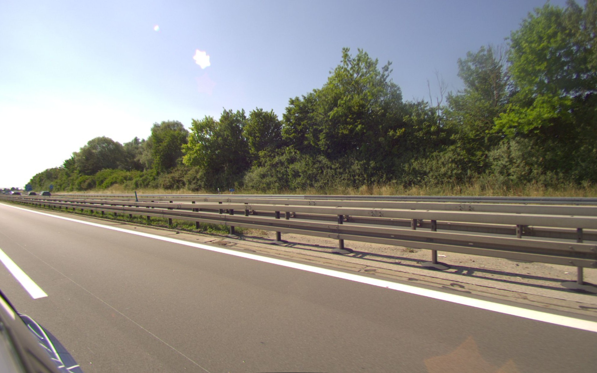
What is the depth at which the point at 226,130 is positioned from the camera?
4013 centimetres

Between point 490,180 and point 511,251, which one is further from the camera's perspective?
point 490,180

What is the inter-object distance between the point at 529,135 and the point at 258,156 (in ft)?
83.9

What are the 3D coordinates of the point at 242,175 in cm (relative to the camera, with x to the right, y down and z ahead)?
(-650, -124, 3909)

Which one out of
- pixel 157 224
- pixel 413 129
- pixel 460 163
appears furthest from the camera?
pixel 413 129

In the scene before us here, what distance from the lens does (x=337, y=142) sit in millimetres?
28740

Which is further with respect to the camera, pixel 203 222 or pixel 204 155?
pixel 204 155

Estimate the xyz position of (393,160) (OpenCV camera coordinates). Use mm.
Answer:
(8210, -1969, 25588)

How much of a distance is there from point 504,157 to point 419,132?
6579 millimetres

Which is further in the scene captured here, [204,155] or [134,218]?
[204,155]

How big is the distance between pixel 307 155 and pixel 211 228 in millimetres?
22204

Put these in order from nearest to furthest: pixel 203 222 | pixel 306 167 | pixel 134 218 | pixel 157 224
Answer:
pixel 203 222 < pixel 157 224 < pixel 134 218 < pixel 306 167

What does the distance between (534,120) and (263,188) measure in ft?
78.8

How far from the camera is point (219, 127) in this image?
4678cm

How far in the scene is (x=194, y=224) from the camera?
11628 mm

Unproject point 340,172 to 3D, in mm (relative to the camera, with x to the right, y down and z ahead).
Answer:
(4224, -1097, 27928)

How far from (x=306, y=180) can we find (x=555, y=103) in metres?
19.1

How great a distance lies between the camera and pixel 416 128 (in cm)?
2460

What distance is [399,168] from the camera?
25.0 meters

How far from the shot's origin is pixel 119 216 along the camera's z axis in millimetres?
16272

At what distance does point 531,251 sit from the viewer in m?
4.46

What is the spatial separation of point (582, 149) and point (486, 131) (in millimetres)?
5391

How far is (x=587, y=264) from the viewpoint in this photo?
4091 millimetres
